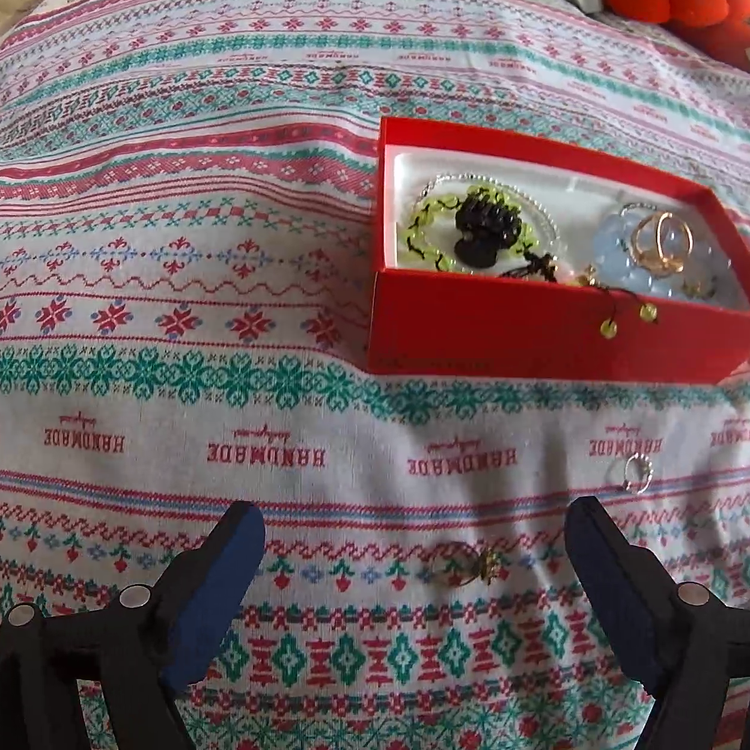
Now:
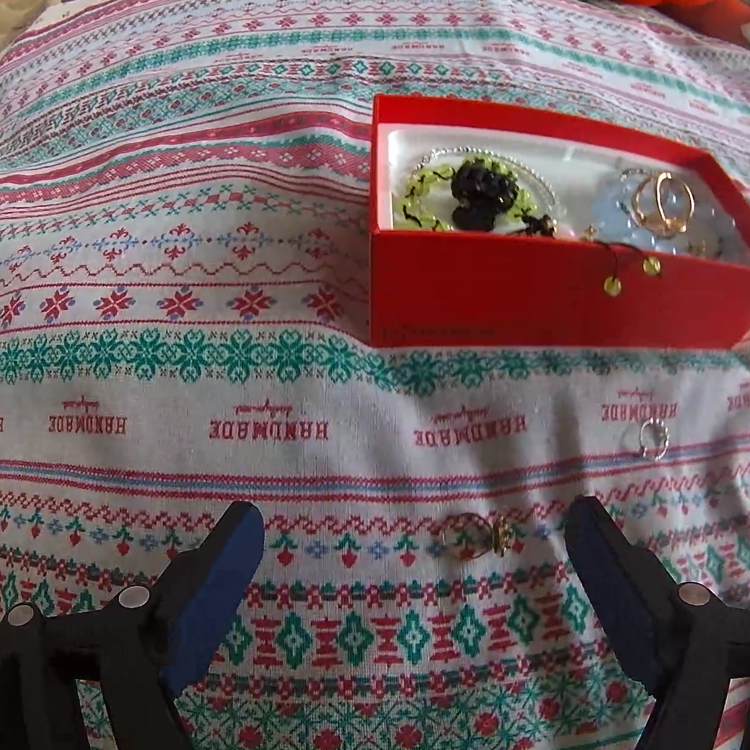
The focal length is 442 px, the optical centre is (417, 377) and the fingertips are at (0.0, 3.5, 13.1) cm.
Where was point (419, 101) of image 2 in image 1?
[427, 124]
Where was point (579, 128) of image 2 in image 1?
[583, 159]
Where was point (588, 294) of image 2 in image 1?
[583, 333]
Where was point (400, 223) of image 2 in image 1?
[404, 255]
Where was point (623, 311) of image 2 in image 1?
[615, 348]
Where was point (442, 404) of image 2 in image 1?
[436, 434]
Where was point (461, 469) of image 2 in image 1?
[452, 499]
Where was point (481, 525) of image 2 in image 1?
[469, 554]
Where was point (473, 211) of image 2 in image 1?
[475, 244]
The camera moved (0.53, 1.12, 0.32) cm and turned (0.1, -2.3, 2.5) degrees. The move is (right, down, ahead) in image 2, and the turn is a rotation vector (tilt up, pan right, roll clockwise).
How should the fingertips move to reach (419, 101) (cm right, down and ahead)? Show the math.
Same point in image 1: (427, 124)
Lens distortion: too large to triangulate
Depth by eye ~ 16.5 cm
Right of the camera ~ 0.1 cm
Down from the camera ~ -12.0 cm
Offset = (right, down, depth) - fingertips = (0.1, -12.0, 16.5) - (0.0, 3.5, 13.1) = (0.1, -15.5, 3.4) cm
If I closed now, would that point be between the fingertips? no
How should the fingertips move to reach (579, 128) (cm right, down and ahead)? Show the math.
Same point in image 1: (583, 159)
Lens distortion: too large to triangulate
Depth by eye ~ 17.7 cm
Right of the camera ~ 7.8 cm
Down from the camera ~ -11.9 cm
Offset = (right, down, depth) - fingertips = (7.8, -11.9, 17.7) - (0.0, 3.5, 13.1) = (7.8, -15.4, 4.6) cm
If I closed now, would that point be between the fingertips? no
